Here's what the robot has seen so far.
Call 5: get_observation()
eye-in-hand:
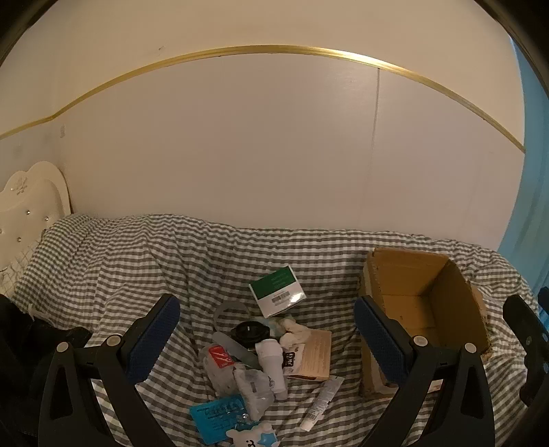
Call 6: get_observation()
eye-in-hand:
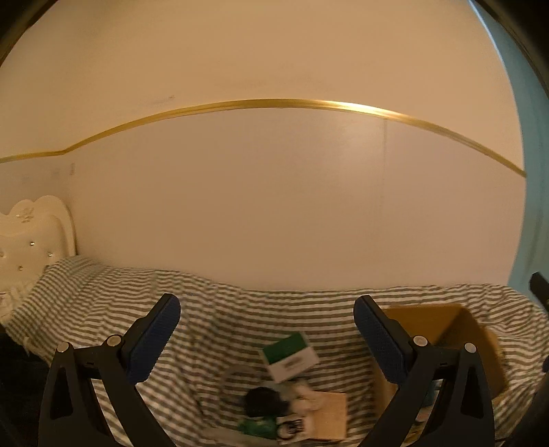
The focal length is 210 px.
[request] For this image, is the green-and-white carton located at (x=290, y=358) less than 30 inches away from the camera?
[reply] yes
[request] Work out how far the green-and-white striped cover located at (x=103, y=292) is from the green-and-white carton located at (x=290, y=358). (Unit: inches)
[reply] 19.5 inches
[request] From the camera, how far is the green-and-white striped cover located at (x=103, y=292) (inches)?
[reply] 16.8 inches
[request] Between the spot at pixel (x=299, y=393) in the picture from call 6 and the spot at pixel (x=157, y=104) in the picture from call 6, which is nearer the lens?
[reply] the spot at pixel (x=299, y=393) in the picture from call 6
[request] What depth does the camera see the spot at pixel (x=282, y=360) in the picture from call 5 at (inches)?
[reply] 11.4 inches
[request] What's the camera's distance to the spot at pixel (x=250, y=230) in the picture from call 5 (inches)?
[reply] 19.9 inches
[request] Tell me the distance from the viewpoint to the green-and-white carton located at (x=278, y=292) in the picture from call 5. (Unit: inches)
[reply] 14.4 inches
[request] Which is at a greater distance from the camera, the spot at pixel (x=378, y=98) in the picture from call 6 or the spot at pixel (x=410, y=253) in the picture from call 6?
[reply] the spot at pixel (x=410, y=253) in the picture from call 6
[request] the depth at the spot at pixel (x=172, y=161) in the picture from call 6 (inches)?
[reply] 18.5 inches
